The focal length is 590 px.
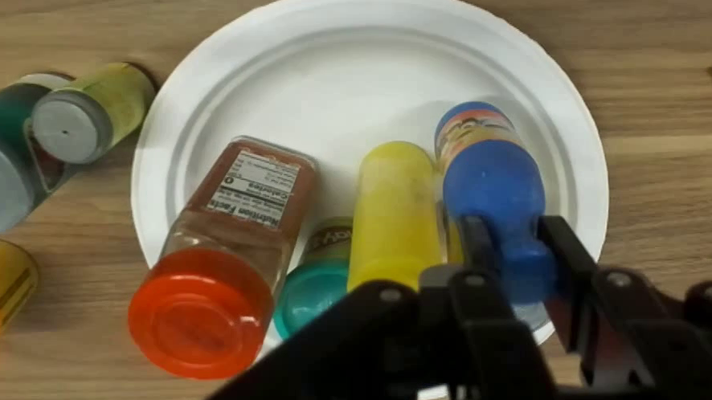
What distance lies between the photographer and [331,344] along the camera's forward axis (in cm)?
10.6

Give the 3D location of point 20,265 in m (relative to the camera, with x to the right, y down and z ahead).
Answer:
(-0.166, 0.032, 0.311)

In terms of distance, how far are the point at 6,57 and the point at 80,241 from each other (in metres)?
0.095

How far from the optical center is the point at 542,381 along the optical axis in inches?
3.47

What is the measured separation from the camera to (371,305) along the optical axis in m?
0.117

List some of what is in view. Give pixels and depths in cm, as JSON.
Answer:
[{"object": "blue bottle", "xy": [493, 178], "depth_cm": 17.3}, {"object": "teal-lidded tub", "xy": [312, 295], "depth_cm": 25.0}, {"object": "white plate", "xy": [339, 71], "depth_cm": 25.7}]

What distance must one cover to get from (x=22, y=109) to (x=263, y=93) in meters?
0.092

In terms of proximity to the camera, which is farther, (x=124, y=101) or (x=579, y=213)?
(x=579, y=213)

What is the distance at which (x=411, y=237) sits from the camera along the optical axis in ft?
0.672

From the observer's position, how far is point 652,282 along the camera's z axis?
299 mm

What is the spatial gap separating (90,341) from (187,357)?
0.174 meters

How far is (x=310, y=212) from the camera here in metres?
0.292

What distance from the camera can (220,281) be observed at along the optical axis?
0.610 ft

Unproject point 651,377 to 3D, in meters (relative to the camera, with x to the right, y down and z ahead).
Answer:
(0.046, 0.028, 0.089)

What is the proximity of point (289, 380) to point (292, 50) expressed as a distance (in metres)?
0.171

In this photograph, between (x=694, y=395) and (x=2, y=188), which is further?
(x=2, y=188)

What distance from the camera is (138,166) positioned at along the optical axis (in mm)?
270

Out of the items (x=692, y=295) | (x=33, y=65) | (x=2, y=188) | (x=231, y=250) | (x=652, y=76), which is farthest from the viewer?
(x=33, y=65)
